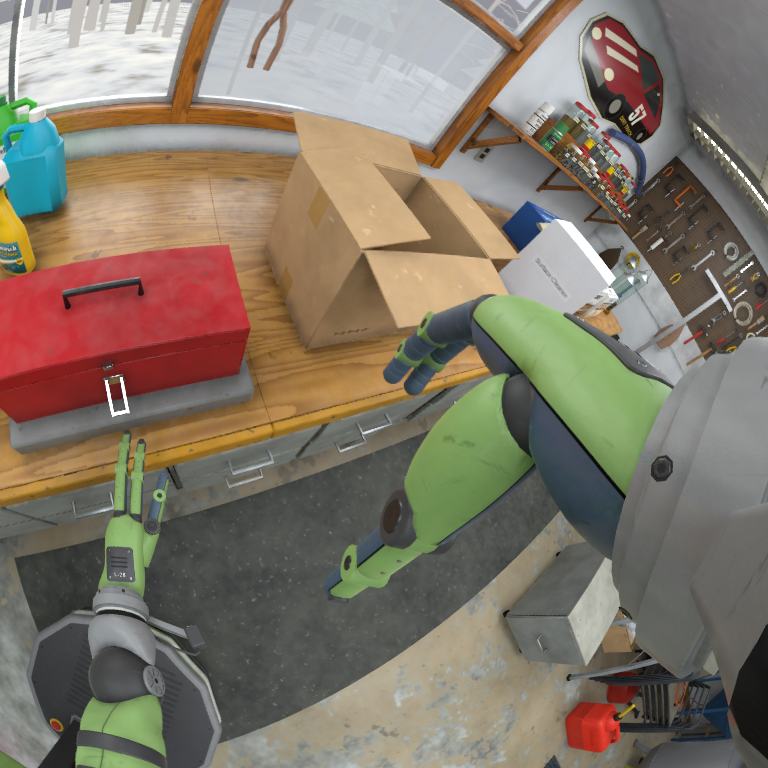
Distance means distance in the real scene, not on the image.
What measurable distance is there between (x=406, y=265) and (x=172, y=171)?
2.659 ft

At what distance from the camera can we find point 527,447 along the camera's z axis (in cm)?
7.6

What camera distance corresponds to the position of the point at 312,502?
127.1 centimetres

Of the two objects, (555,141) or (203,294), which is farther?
(555,141)

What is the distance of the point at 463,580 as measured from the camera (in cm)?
140.5

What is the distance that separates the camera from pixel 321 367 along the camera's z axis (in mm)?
660

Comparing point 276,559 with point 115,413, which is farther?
point 276,559

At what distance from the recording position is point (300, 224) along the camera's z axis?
0.573 metres

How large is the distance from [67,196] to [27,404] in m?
0.659

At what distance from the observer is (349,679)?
0.957 metres

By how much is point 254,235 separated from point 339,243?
0.383m

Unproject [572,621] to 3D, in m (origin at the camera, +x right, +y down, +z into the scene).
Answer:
(0.819, 1.032, 1.039)

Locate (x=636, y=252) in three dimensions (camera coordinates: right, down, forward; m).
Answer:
(2.343, -1.220, 2.330)

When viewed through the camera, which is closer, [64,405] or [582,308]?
[64,405]

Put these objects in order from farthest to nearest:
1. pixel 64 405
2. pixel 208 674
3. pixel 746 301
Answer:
pixel 746 301 → pixel 208 674 → pixel 64 405

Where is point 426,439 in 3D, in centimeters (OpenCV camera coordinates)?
(1.2, 1.6, 9.6)

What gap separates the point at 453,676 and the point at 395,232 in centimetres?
175.7

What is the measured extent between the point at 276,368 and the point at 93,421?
345mm

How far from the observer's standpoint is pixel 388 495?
56.96 inches

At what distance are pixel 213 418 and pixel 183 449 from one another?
0.246 ft

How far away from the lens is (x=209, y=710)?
53.5 centimetres

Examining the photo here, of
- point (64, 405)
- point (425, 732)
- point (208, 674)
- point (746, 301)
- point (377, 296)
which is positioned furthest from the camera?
point (746, 301)

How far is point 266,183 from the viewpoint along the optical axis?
2.814 feet
